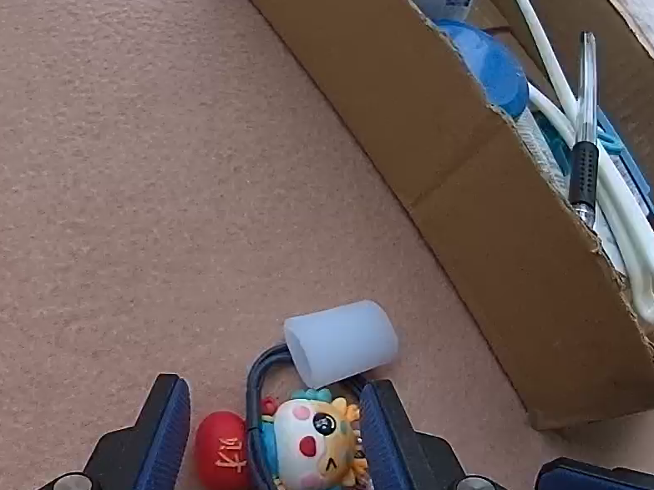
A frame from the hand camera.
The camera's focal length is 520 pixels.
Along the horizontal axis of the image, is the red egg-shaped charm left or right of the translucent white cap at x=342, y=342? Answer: left
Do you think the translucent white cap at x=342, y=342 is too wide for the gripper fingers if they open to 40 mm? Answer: no
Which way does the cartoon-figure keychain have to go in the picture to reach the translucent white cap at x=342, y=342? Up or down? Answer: up
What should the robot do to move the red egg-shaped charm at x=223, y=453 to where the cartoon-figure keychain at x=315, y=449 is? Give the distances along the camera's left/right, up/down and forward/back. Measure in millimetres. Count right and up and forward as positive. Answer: [+23, +0, +2]
